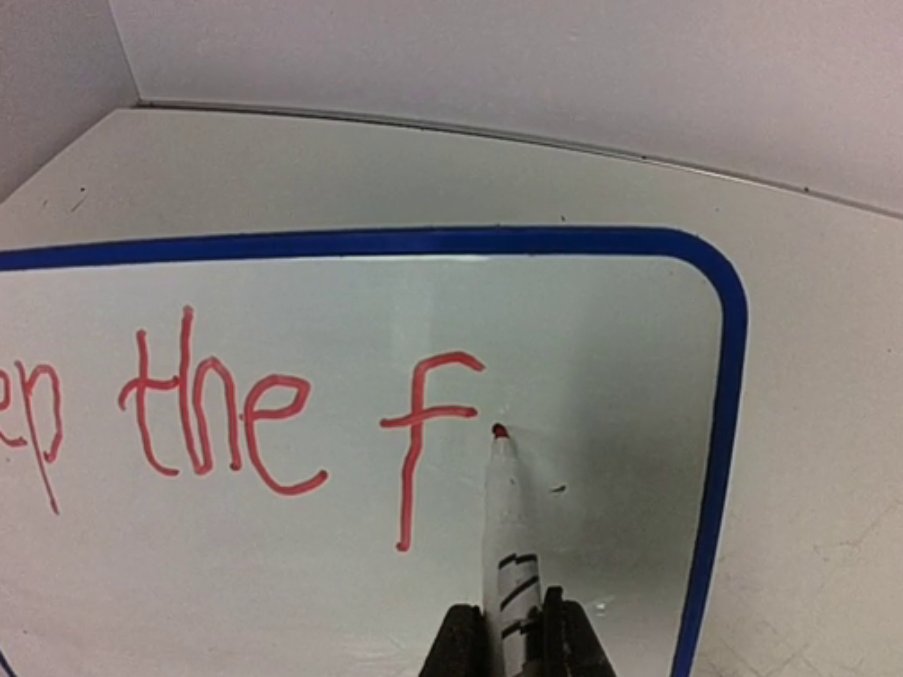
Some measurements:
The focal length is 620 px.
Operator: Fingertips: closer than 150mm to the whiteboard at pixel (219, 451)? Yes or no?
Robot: Yes.
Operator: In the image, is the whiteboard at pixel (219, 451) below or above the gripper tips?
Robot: The whiteboard at pixel (219, 451) appears above the gripper tips in the image.
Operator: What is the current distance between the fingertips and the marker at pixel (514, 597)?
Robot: Close to 10mm.
